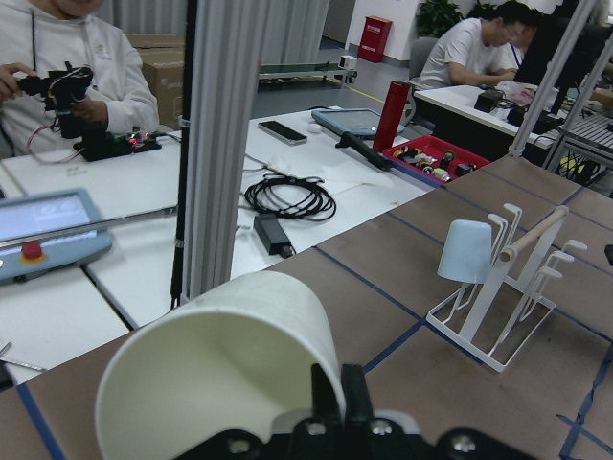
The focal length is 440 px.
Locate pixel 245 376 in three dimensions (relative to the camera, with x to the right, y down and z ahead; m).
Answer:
(-0.030, 0.068, 0.210)

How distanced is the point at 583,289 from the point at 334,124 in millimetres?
923

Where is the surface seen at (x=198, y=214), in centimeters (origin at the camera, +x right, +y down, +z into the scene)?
(-13.0, -2.1, 52.3)

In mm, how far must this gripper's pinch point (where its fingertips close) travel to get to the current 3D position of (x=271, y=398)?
61

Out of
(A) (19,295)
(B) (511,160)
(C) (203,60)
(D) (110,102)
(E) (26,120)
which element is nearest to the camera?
(C) (203,60)

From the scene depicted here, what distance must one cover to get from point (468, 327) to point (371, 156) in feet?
2.628

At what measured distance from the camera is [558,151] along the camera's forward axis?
6.028 ft

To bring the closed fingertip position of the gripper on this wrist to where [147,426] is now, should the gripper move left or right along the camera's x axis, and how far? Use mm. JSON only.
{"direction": "left", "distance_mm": 76}

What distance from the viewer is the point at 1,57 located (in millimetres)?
1193

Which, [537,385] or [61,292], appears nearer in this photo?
[537,385]

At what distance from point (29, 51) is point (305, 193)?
87.2cm

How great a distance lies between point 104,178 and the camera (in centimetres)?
102.3

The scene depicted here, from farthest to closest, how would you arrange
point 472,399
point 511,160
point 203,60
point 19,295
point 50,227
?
point 511,160 > point 50,227 > point 19,295 > point 472,399 > point 203,60

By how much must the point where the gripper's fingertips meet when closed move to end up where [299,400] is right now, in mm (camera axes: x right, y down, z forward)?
(-17, 19, 42)

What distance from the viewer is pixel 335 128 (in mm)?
1495

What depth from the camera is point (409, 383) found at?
0.587 meters

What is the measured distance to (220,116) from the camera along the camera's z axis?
1.558 ft

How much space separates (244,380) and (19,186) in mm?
946

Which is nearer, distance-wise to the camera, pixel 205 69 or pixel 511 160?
pixel 205 69

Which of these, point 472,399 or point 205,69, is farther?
point 472,399

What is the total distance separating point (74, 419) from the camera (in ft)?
1.529

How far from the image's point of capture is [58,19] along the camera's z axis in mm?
1281

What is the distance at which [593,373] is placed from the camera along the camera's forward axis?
26.25 inches

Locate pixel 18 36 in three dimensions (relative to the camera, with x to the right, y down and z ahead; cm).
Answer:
(-80.1, -53.9, 121.9)

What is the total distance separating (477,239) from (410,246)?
239mm

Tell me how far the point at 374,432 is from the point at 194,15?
41.9cm

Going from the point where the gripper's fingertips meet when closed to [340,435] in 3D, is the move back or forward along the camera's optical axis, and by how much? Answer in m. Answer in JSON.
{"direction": "back", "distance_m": 0.044}
